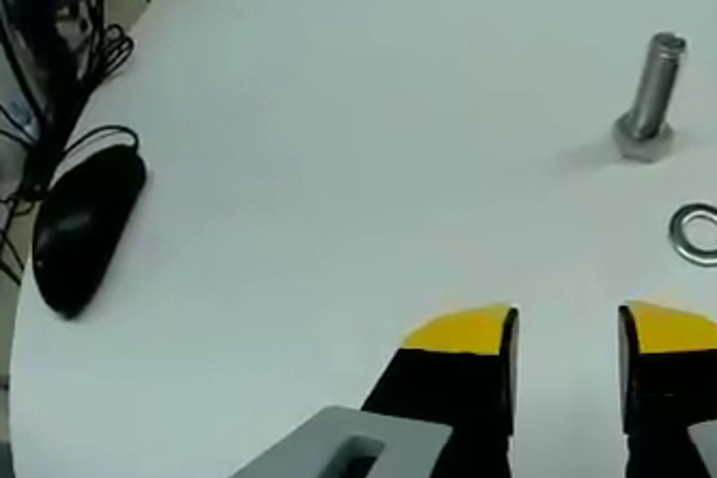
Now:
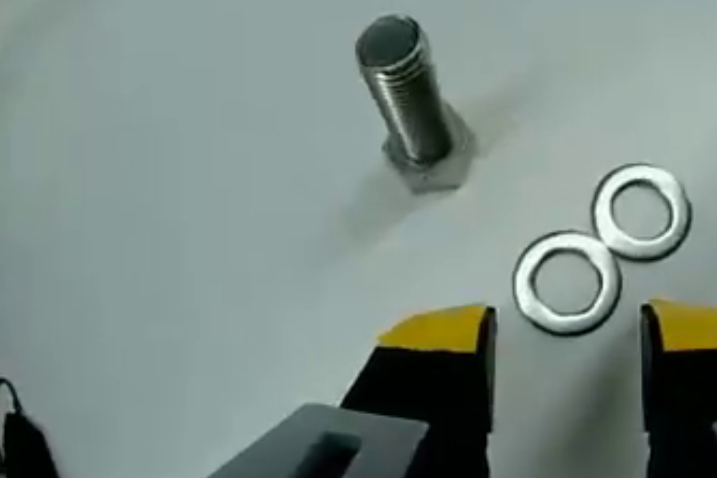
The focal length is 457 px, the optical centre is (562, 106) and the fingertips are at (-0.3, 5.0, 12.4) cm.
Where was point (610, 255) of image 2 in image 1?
out of view
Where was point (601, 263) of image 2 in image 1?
out of view
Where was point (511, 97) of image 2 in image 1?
[695, 132]
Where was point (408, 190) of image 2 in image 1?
[619, 153]
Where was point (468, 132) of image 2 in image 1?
[670, 132]
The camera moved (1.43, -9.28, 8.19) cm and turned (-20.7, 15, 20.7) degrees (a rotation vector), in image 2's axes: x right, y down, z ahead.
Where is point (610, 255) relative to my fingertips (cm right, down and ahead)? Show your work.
Match in image 1: out of view, so can't triangulate
Depth: about 15.0 cm
Right of the camera: about 1.7 cm
Down from the camera: about 5.1 cm
From the fingertips = (right, down, depth) - fingertips = (1.7, 5.1, 15.0) - (-0.3, 5.0, 12.4) = (2.0, 0.1, 2.6) cm
Between the fingers? no
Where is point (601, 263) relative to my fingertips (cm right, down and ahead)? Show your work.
Match in image 1: out of view, so can't triangulate
Depth: about 14.9 cm
Right of the camera: about 1.4 cm
Down from the camera: about 5.4 cm
From the fingertips = (right, down, depth) - fingertips = (1.4, 5.4, 14.9) - (-0.3, 5.0, 12.4) = (1.7, 0.4, 2.5) cm
Between the fingers? no
